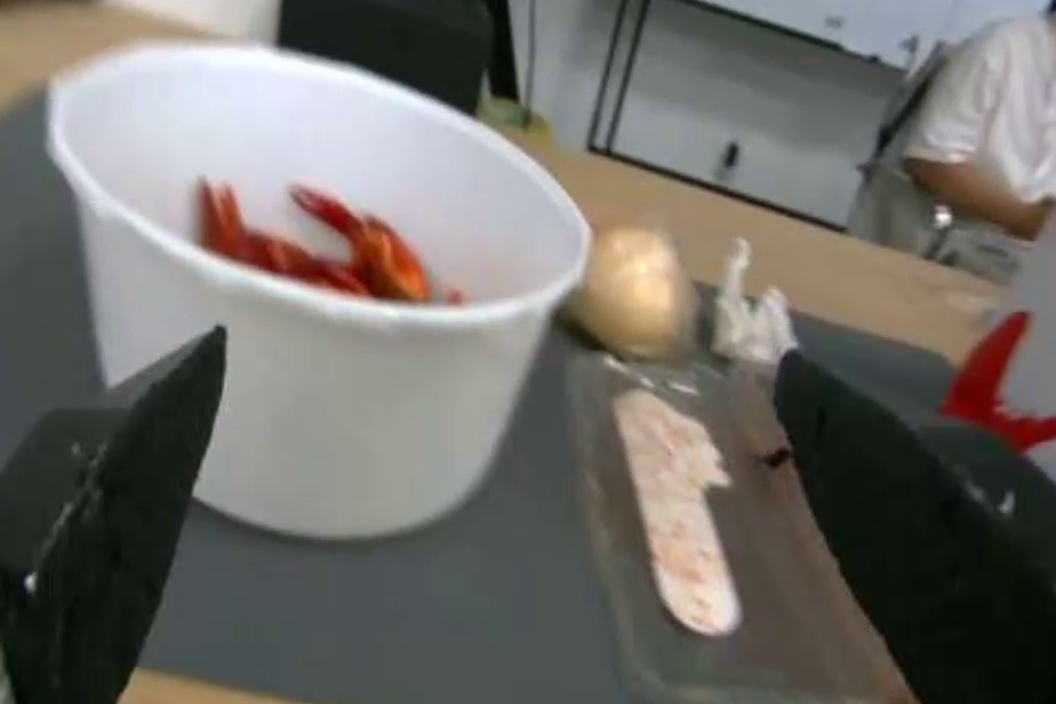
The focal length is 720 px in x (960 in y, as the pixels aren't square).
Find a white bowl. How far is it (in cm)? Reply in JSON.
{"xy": [367, 410], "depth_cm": 25.0}
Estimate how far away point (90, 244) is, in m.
0.253
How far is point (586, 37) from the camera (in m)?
3.005
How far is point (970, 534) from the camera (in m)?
0.082
